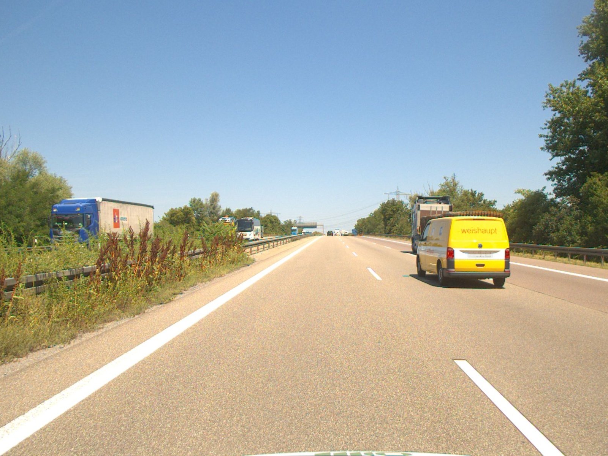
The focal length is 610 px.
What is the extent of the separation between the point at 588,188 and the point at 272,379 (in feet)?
116

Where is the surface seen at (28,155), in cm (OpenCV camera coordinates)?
(-2716, -681, 6183)

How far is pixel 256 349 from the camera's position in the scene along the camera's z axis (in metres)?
7.86

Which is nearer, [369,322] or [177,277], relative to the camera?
[369,322]

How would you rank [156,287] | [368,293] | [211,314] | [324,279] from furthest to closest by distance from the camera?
1. [324,279]
2. [368,293]
3. [156,287]
4. [211,314]

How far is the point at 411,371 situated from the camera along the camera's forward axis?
661 centimetres

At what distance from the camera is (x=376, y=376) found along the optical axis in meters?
6.39

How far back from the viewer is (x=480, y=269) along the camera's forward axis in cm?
1560

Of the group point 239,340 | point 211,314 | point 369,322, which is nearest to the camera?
point 239,340

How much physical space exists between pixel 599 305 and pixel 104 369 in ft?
33.8

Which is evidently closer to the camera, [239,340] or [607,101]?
[239,340]

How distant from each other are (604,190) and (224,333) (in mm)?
30679

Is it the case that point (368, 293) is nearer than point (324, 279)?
Yes

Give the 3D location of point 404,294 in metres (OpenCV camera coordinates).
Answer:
(2.41, 1.51, 14.58)

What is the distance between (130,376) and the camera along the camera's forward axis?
6386mm

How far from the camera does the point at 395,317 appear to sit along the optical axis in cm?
1073

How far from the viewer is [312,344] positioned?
8.15 meters

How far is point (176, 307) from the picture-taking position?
11.9 metres

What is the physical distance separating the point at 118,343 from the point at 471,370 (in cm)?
456

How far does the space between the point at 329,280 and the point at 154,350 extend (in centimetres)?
1097

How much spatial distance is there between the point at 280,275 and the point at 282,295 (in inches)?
221

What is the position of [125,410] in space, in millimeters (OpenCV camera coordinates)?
(-1468, 1439, 5140)

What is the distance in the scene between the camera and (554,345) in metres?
8.31
